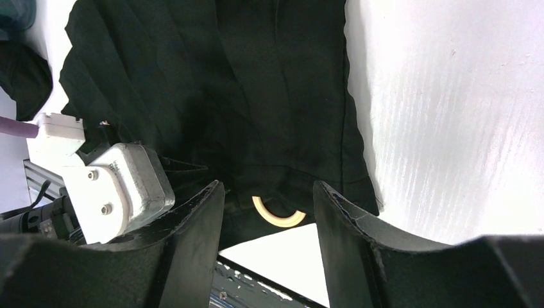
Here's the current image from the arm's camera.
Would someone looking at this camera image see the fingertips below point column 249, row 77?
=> Yes.
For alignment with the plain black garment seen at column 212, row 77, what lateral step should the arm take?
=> Left by 5.5 cm.
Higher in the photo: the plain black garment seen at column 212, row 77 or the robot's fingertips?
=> The plain black garment seen at column 212, row 77.
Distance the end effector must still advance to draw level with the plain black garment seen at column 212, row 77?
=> Roughly 14.7 cm.
